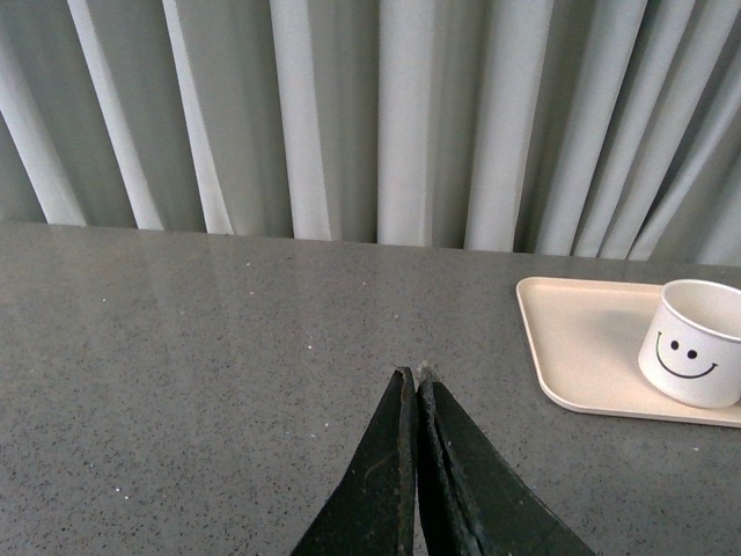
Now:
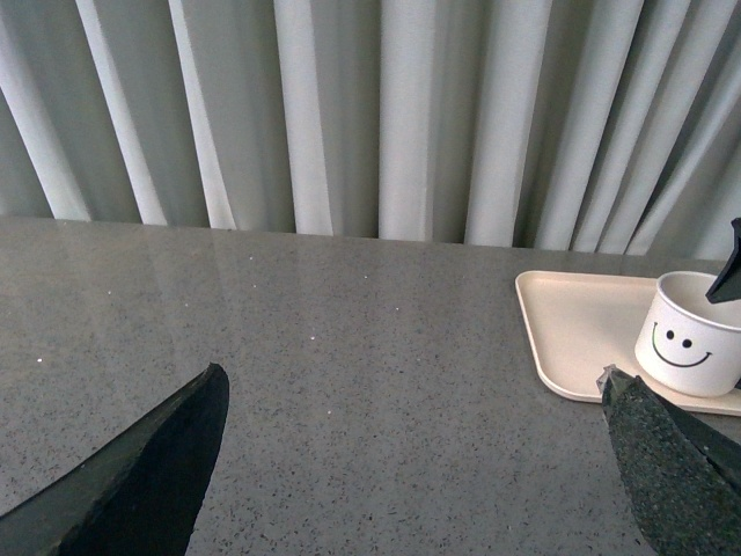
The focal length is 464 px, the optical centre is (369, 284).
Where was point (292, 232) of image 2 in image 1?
[289, 237]
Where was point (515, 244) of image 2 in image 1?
[516, 249]
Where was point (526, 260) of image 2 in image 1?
[527, 265]
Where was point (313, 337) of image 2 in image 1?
[310, 346]
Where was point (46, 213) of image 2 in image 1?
[40, 218]
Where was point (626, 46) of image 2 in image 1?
[629, 50]
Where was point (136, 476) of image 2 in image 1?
on the gripper
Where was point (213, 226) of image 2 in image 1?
[210, 231]
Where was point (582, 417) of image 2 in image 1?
[585, 429]
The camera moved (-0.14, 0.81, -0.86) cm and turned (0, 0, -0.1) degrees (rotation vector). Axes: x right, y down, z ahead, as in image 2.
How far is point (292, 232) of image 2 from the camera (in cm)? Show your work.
Match in image 1: (289, 237)
Lens distortion: small
Corrected for the turn = (289, 237) rotated by (0, 0, 0.1) degrees = (289, 237)
Shift in y = 237 - 232 = 5 px, too small to triangulate
Depth by eye ≈ 75.0 cm
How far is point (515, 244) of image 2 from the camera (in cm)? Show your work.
Match in image 1: (516, 249)
Lens distortion: small
Corrected for the turn = (516, 249) rotated by (0, 0, 0.1) degrees = (516, 249)
Shift in y = 249 - 244 = 5 px, too small to triangulate
Depth by eye ≈ 72.4 cm
